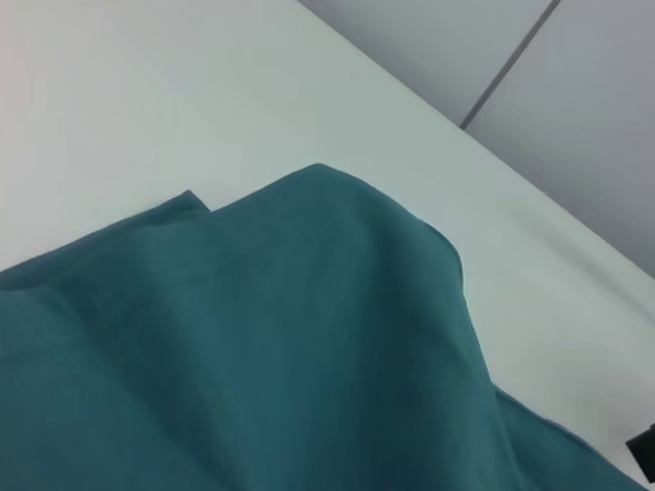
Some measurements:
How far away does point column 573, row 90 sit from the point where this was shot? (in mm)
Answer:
733mm or so.
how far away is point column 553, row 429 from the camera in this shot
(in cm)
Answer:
About 40.4cm from the camera.
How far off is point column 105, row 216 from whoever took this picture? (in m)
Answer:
Approximately 0.361m.
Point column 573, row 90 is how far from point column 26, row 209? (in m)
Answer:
About 0.508m.
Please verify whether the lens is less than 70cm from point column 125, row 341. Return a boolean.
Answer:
true
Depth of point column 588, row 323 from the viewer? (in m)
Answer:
That's 0.559m.
